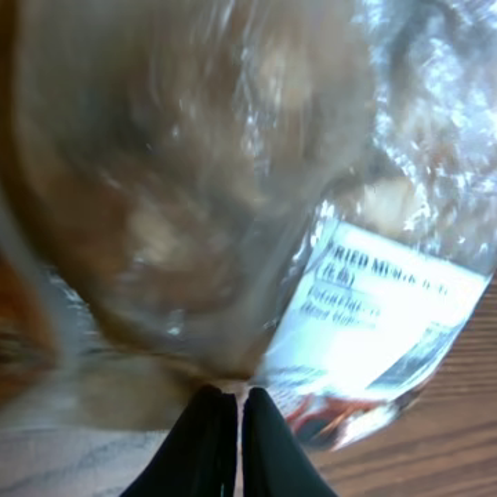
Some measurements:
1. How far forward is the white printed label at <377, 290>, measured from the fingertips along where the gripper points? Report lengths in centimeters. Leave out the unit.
3.2
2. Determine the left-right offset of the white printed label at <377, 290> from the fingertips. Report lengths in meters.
0.039 to the right
